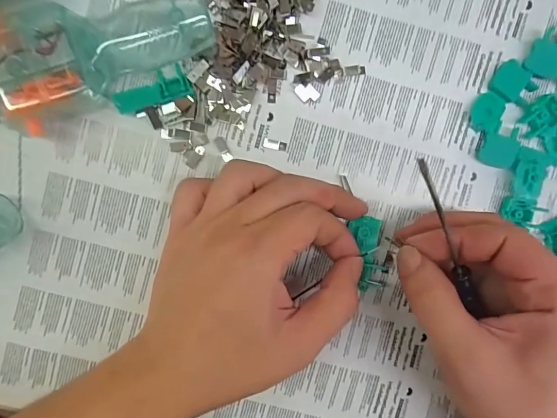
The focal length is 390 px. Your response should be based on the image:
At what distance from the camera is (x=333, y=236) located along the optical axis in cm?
20.9

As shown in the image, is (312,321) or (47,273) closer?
(312,321)

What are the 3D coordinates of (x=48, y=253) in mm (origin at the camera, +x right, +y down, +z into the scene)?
(-136, 26, 230)

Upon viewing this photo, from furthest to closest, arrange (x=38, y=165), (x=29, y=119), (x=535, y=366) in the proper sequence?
(x=38, y=165), (x=29, y=119), (x=535, y=366)

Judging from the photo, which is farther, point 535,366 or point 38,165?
point 38,165

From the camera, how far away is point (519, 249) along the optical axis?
0.180 meters

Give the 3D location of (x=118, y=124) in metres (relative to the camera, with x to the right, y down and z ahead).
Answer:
(-0.093, -0.049, 0.227)

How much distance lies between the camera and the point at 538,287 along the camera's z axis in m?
0.173

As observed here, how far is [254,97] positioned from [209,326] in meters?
0.131

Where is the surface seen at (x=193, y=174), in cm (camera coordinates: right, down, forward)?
(-5.0, -2.0, 23.1)

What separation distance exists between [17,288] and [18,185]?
61 mm

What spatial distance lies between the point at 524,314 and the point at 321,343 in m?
0.094

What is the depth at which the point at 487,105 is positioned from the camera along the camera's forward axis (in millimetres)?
232

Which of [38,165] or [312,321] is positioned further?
[38,165]

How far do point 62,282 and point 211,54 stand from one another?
0.159 m

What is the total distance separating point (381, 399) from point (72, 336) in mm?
193

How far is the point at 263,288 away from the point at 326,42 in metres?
0.148

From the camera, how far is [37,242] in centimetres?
22.8

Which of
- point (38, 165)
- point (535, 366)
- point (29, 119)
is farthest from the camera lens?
point (38, 165)

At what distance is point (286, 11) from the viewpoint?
22.2 centimetres

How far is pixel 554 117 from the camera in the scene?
9.17 inches

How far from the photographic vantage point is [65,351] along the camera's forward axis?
0.768 ft

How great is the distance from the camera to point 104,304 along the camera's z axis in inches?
9.24
